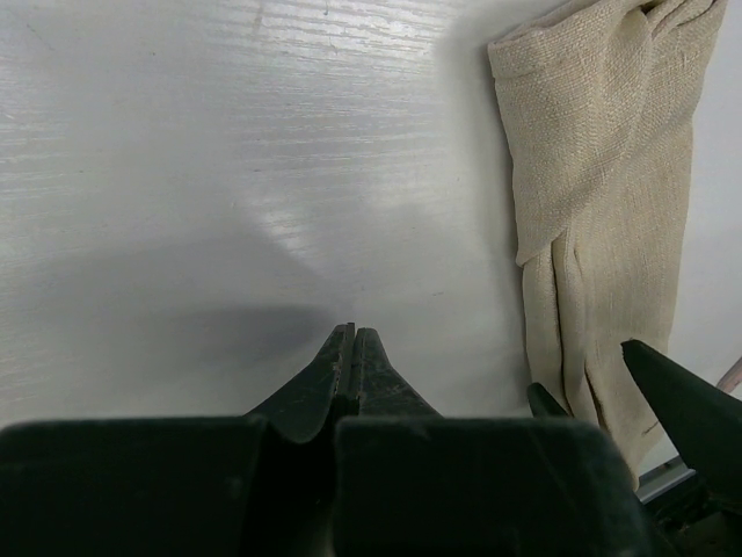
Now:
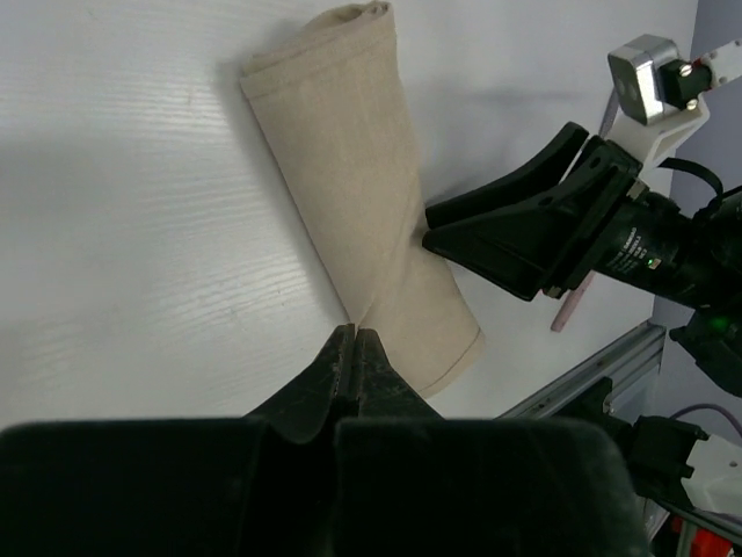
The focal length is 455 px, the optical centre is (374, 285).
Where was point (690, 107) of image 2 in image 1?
moved
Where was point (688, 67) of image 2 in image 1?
moved
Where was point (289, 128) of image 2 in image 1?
moved
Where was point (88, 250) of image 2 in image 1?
[55, 285]
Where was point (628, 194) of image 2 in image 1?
moved
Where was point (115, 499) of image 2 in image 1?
on the gripper
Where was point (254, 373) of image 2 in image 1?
hidden
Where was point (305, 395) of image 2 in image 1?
on the gripper
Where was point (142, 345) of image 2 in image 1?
hidden
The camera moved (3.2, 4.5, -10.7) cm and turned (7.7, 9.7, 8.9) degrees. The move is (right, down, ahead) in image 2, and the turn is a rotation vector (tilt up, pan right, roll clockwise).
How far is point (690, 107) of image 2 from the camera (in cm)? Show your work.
In image 1: it moved, so can't triangulate
Depth ≈ 25.0 cm
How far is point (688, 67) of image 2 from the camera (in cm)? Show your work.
In image 1: it moved, so can't triangulate
Depth ≈ 23.8 cm
